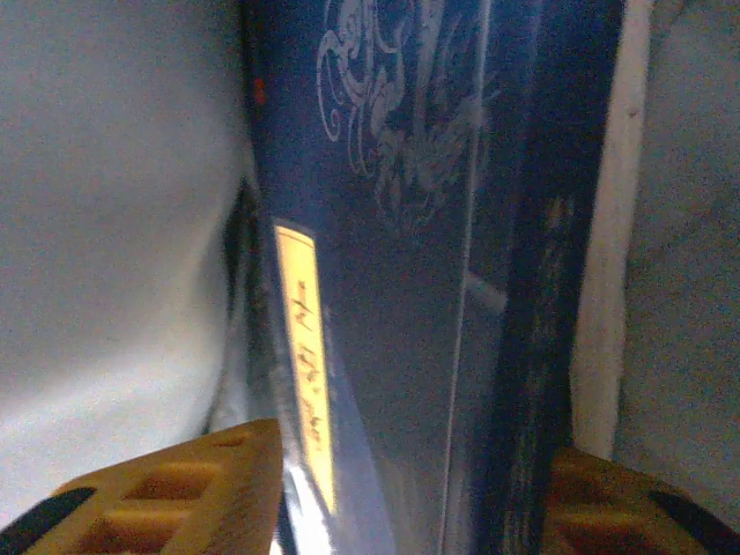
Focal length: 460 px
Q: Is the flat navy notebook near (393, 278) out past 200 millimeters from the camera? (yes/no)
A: No
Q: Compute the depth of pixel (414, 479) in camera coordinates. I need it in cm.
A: Approximately 8.7 centimeters
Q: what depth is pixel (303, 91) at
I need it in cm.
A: Approximately 11.1 centimeters
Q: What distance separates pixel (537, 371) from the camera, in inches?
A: Approximately 2.4 inches
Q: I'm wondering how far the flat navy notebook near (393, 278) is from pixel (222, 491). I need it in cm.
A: Approximately 4.5 centimeters
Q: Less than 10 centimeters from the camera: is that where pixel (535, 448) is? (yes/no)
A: Yes
